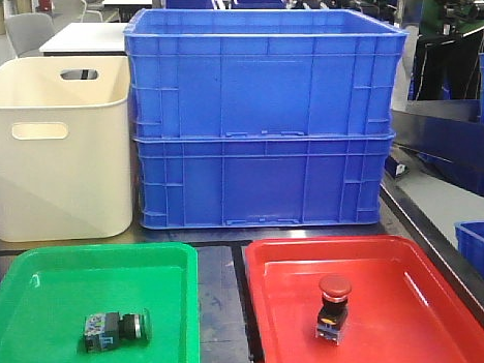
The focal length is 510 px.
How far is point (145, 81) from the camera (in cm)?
76.2
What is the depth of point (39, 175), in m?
0.773
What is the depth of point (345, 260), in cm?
78.2
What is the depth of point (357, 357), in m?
0.602
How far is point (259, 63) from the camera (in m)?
0.762
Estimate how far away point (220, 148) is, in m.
0.813
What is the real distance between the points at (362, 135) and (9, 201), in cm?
56.5
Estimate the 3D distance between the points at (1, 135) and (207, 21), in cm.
47.7
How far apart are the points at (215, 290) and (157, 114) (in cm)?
28.2
